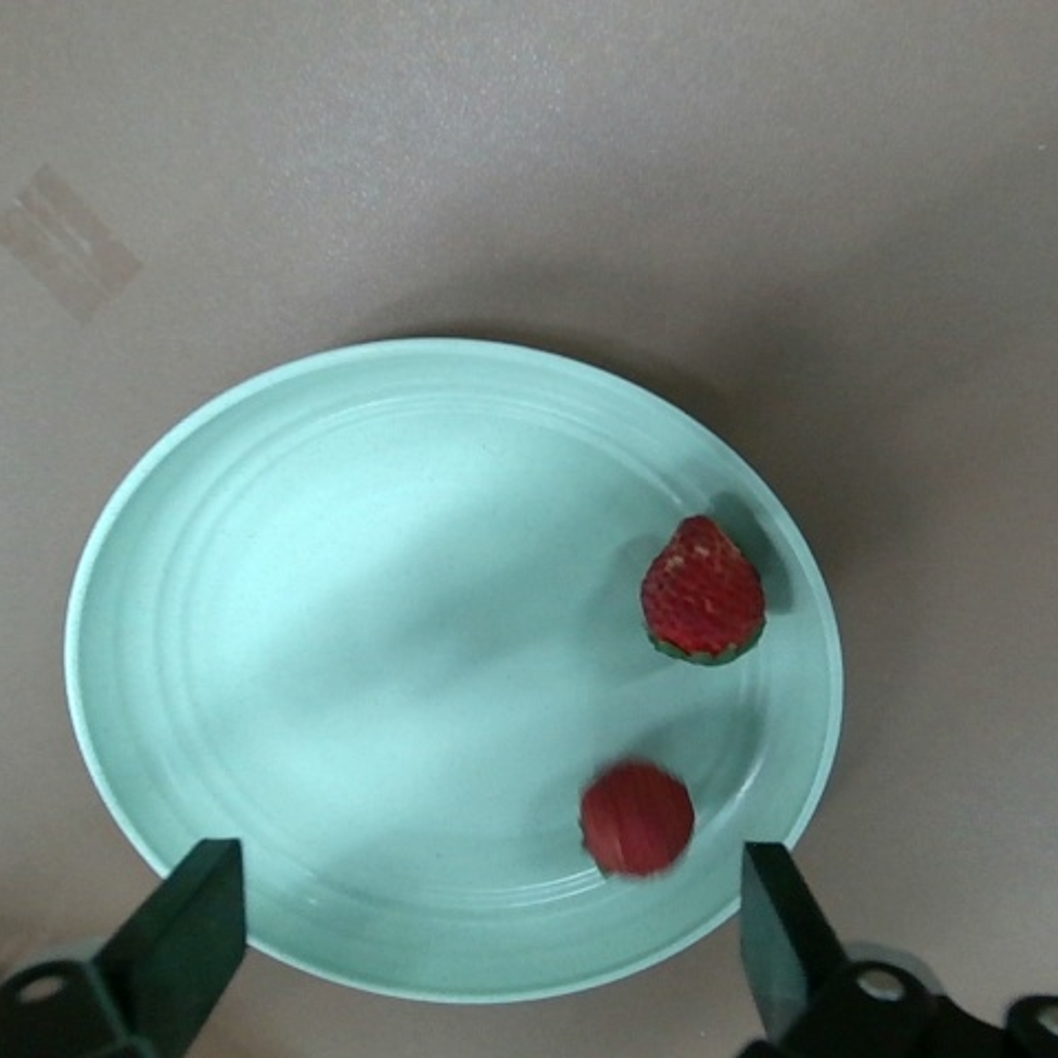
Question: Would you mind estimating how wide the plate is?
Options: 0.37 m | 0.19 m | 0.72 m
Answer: 0.19 m

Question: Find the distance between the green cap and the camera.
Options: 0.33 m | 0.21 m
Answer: 0.21 m

